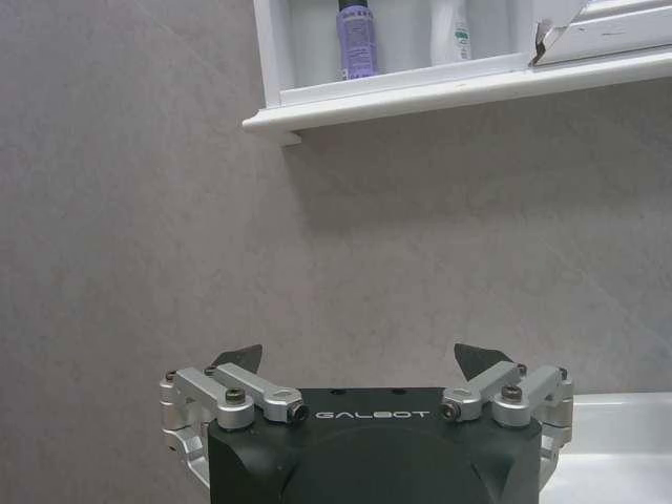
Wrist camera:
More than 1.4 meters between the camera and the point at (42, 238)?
nope
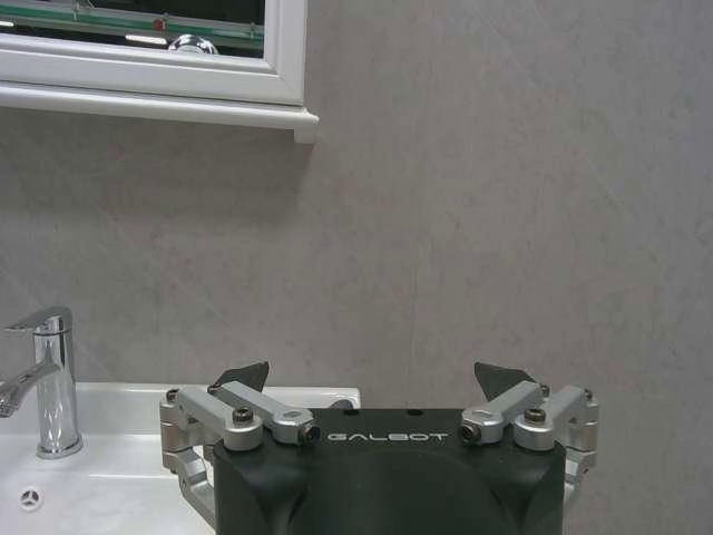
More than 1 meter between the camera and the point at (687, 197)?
nope
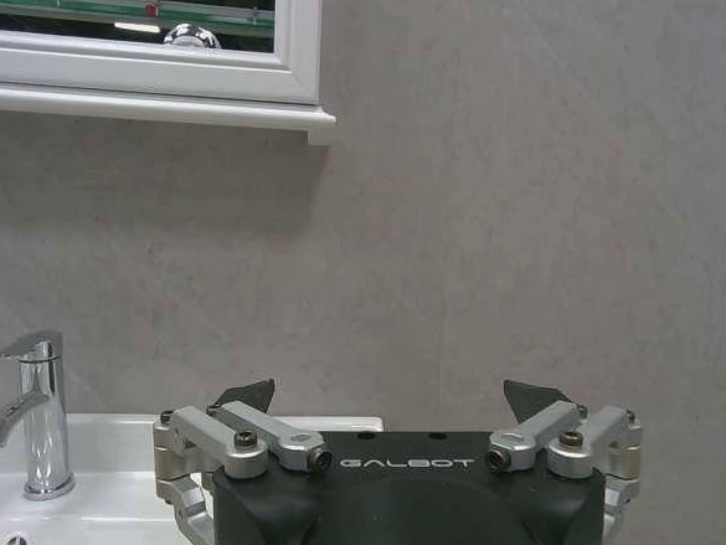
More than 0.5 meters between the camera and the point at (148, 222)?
yep
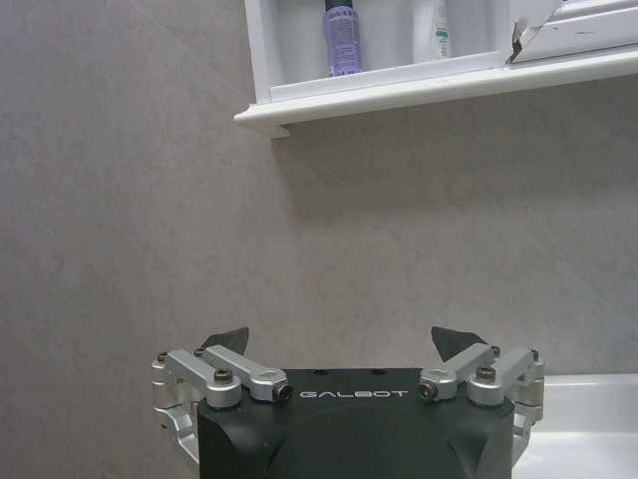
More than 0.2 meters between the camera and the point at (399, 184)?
yep
